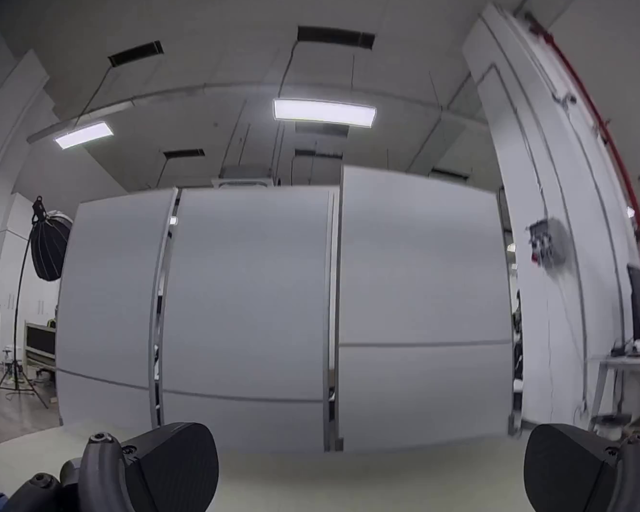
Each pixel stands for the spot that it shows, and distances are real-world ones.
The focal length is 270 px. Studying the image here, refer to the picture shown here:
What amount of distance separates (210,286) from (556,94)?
132.42 inches

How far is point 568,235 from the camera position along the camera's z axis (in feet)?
5.21

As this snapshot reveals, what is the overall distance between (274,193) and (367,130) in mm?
5206

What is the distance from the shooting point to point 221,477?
642 millimetres

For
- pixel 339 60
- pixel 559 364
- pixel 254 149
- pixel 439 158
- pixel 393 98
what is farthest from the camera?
pixel 254 149

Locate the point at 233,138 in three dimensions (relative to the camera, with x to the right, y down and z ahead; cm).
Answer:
(-220.6, -293.2, 636.5)

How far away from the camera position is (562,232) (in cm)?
166.3

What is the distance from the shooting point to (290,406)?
1307 millimetres

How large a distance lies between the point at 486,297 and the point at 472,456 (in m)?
1.08

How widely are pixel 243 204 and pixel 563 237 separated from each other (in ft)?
8.00

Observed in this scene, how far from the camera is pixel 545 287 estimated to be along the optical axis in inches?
70.81

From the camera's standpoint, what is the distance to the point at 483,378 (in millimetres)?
1363

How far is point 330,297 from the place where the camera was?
1503 millimetres

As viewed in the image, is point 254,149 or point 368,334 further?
point 254,149

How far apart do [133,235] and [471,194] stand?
2.32 metres

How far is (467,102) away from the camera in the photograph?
4.09 metres

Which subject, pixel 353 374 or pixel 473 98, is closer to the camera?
pixel 353 374

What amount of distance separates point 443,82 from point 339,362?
17.379 feet

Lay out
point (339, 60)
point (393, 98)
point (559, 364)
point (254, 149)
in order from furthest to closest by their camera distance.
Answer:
point (254, 149) > point (339, 60) > point (393, 98) > point (559, 364)

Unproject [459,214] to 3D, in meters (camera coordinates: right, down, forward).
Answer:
(0.933, -0.311, 1.698)

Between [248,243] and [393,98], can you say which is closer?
[248,243]

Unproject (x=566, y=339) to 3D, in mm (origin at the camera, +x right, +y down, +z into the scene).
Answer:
(1891, 581, 1451)

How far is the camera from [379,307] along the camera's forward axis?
1478 millimetres
